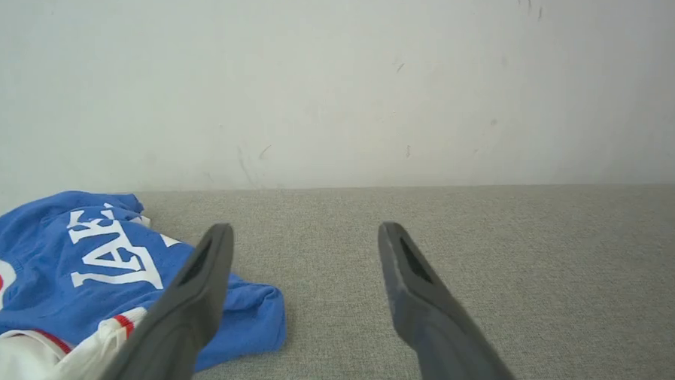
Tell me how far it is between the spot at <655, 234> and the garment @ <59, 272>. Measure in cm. 55.0 cm
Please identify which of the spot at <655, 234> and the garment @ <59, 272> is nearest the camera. the garment @ <59, 272>
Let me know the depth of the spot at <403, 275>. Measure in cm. 8.4 cm
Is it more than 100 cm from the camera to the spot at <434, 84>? no
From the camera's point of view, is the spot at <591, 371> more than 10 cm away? yes
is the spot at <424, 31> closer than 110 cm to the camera yes
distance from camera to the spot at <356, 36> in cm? 49.3 cm
